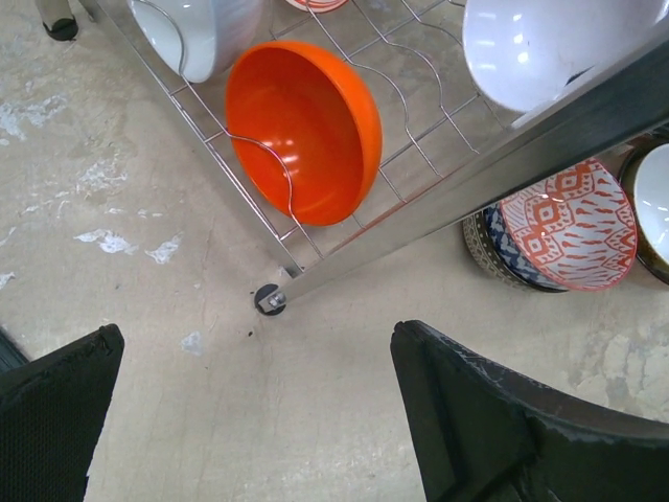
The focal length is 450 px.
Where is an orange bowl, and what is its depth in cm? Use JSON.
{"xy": [302, 107], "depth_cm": 28.1}
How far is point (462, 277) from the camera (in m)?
0.380
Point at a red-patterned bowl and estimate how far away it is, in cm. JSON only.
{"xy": [570, 220], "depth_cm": 36.2}
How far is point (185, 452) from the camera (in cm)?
30.7
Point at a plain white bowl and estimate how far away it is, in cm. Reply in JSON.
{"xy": [535, 41], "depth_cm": 27.3}
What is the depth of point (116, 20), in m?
0.351
